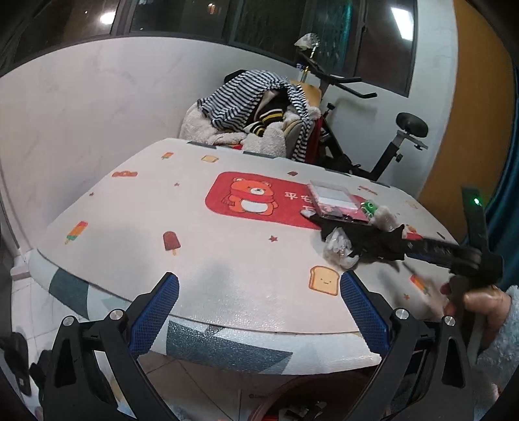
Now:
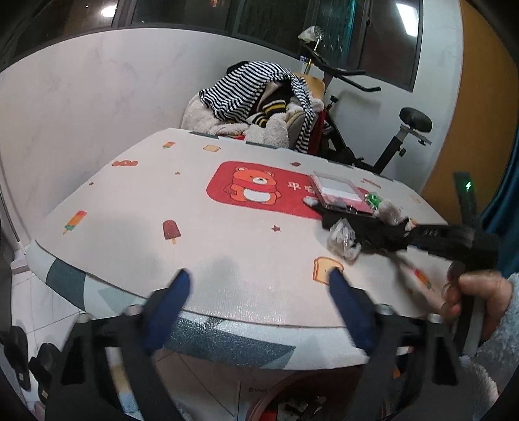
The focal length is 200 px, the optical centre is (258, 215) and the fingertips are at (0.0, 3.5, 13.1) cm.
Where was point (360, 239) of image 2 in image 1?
[357, 247]
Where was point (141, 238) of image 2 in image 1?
[142, 249]
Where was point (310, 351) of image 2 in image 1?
[308, 357]
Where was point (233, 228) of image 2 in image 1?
[231, 239]
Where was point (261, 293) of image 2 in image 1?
[259, 302]
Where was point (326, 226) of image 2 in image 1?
[323, 236]
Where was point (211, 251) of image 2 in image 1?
[210, 262]
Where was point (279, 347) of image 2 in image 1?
[277, 354]
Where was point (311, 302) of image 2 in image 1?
[308, 310]
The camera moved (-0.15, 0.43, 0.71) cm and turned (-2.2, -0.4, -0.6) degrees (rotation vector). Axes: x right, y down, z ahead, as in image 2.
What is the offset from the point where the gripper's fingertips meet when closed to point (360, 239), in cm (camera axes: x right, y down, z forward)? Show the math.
Same point in image 1: (357, 247)
Lens distortion: too large to triangulate
Depth ≈ 25.1 cm
Right of the camera ≈ 14.2 cm
Down from the camera ≈ 3.3 cm
Offset = (right, down, depth) − fingertips = (14.2, 3.3, 25.1) − (0.0, 3.5, 13.1) = (14.2, -0.2, 12.0) cm
If I closed now, would that point be between the fingertips? no
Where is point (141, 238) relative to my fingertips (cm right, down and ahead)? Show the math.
Same point in image 1: (142, 249)
Lens distortion: too large to triangulate
Depth ≈ 21.2 cm
Right of the camera ≈ -14.2 cm
Down from the camera ≈ 2.8 cm
Offset = (right, down, depth) − fingertips = (-14.2, 2.8, 21.2) − (0.0, 3.5, 13.1) = (-14.2, -0.7, 8.1) cm
If I closed now, would that point be between the fingertips? no
